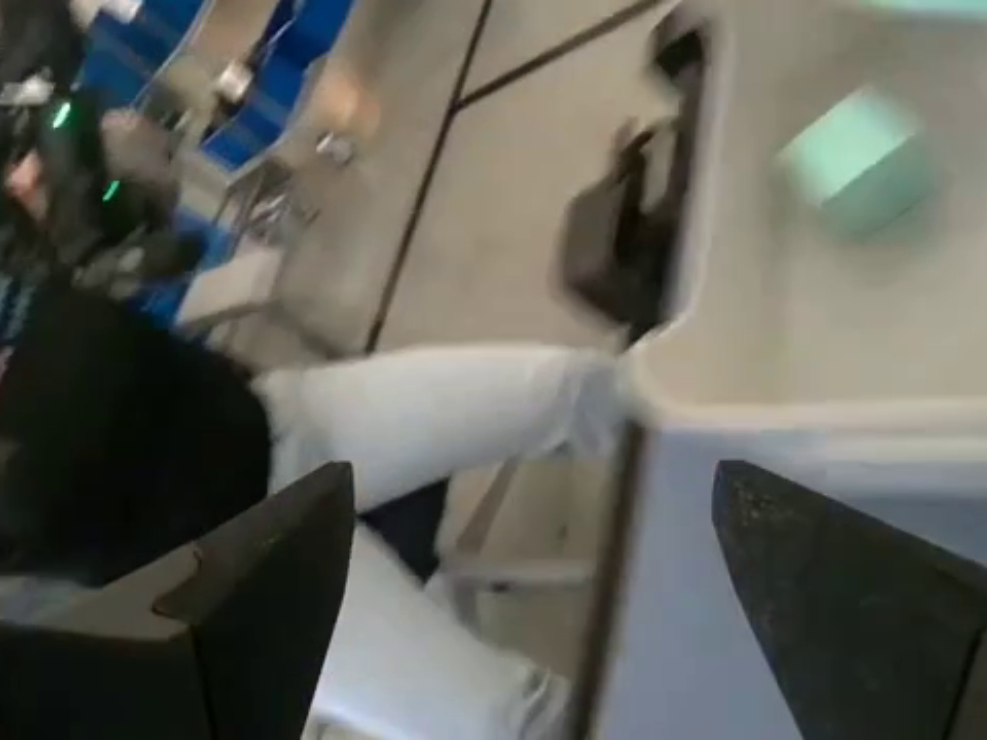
<question>how far do the fingers have to go forward to get to the white plastic tray seen at (942, 325)
(Unit: cm)</question>
<answer>~9.7 centimetres.</answer>
<question>how far do the fingers have to go forward to get to the light teal block seen at (856, 163)
(Unit: cm)</question>
<answer>~12.7 centimetres.</answer>
<question>Gripper frame: the light teal block seen at (856, 163)'s up/down offset from the tool axis? (Unit: cm)</question>
<answer>Up by 4.4 centimetres.</answer>
<question>Does reaching the white plastic tray seen at (942, 325) mean moving the hand left or right?</question>
<answer>Right.</answer>
